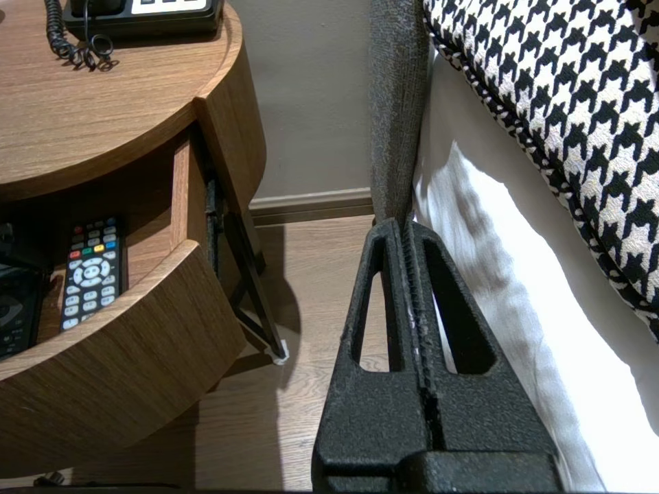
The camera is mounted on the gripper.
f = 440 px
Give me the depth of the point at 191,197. The point at 191,197 sits about 15.5 inches away.
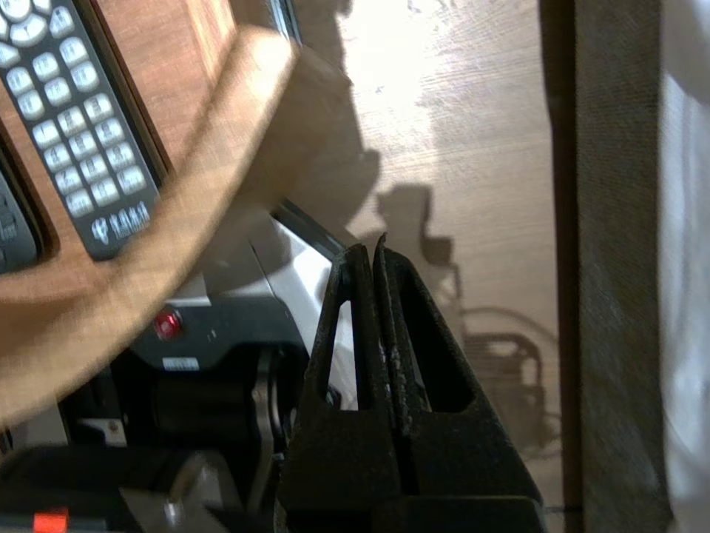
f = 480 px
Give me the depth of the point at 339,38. The point at 339,38 sits about 24.0 inches away.
